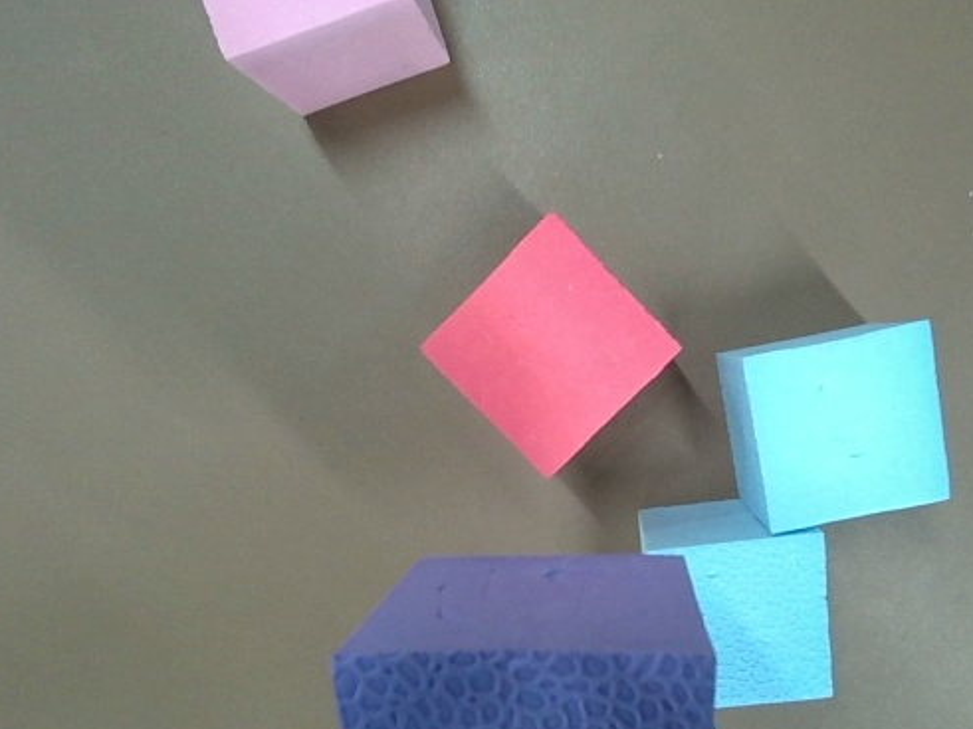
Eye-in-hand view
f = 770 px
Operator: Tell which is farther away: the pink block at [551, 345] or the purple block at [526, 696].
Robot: the pink block
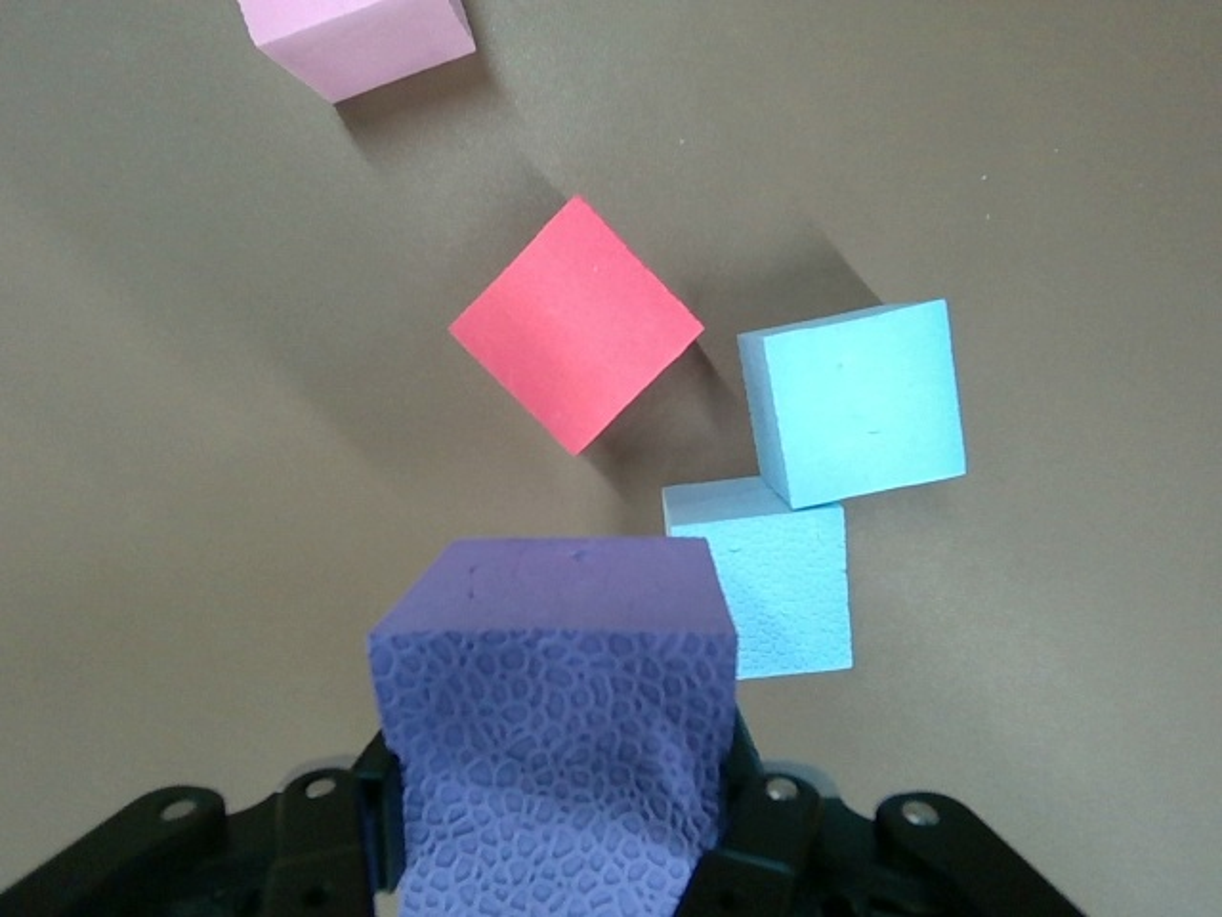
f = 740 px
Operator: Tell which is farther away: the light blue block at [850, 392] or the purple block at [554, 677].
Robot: the light blue block
